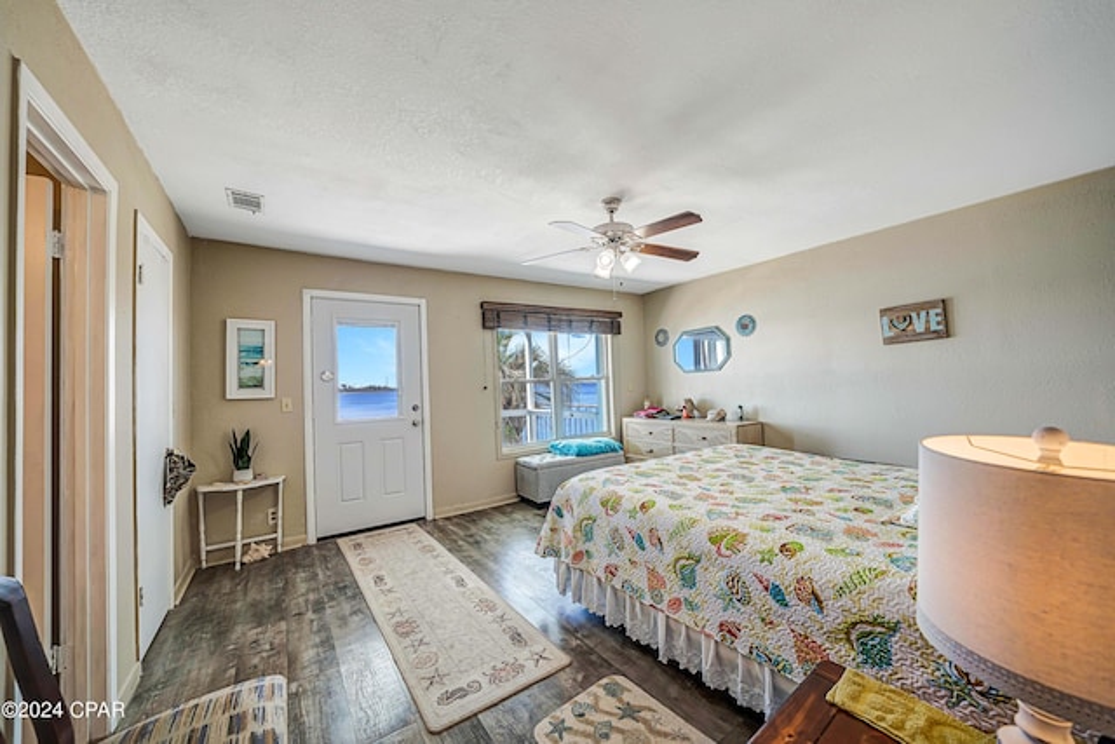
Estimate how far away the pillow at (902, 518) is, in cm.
168.1
